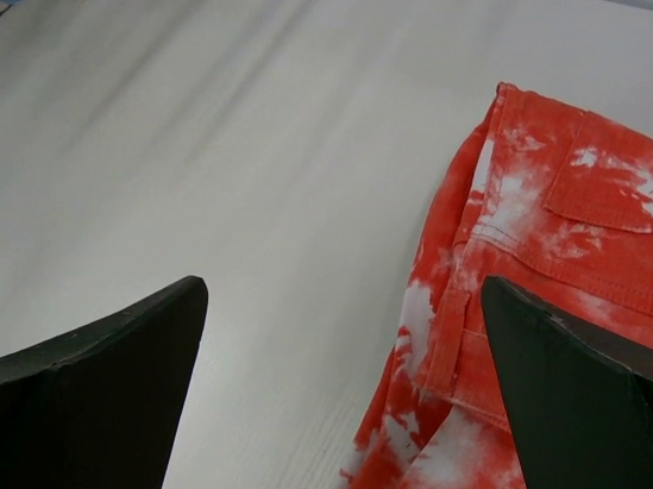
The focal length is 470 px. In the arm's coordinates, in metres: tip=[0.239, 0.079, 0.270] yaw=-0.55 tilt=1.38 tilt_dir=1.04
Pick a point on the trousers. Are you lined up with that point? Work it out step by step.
Trousers: at (559, 201)
Going straight down, the gripper lands at: (379, 381)
Offset right in the picture: about 0.113 m
Offset up in the picture: about 0.089 m
Picture right, in the arm's axes = (cos(yaw), sin(yaw)) = (cos(-0.55), sin(-0.55)) = (0.853, -0.523)
Picture up, in the arm's axes = (-sin(yaw), cos(yaw)) = (0.523, 0.853)
Move = offset right * picture right + offset up * picture up = 0.113 * (0.853, -0.523) + 0.089 * (0.523, 0.853) = (0.143, 0.017) m
Target = tip + move = (0.239, 0.079) + (0.143, 0.017) = (0.382, 0.096) m
Distance to move = sqrt(0.143^2 + 0.017^2) = 0.144 m
Lined up (within 0.02 m)? 0.144 >= 0.02, so no
